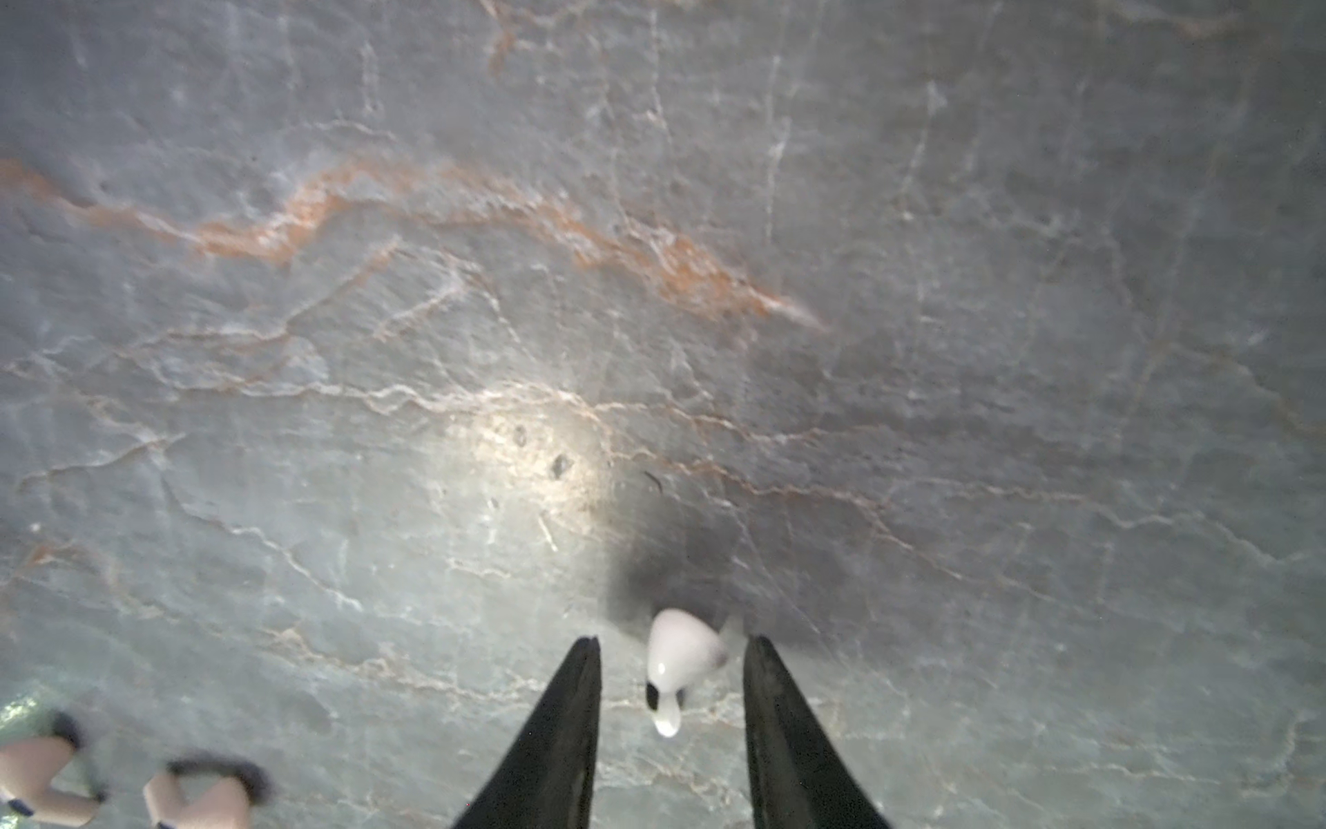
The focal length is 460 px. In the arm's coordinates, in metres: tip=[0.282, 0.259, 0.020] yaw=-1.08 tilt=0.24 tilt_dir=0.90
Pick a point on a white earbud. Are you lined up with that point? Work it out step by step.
White earbud: pixel (688, 651)
Spot straight below the gripper: (669, 663)
Offset right in the picture ≈ 0.004 m
Offset up in the picture ≈ 0.003 m
Picture right, in the arm's axes = (cos(yaw), sin(yaw)) = (cos(-1.08), sin(-1.08)) = (0.471, -0.882)
Picture up, in the arm's axes = (-sin(yaw), cos(yaw)) = (0.882, 0.471)
Move = offset right × picture right + offset up × picture up = 0.004 × (0.471, -0.882) + 0.003 × (0.882, 0.471) = (0.005, -0.002) m
New position = tip + move = (0.282, 0.259) + (0.005, -0.002) = (0.287, 0.257) m
Length of the move = √(0.005² + (-0.002)²) = 0.005 m
Lined up (within 0.02 m)? 0.005 < 0.02, so yes
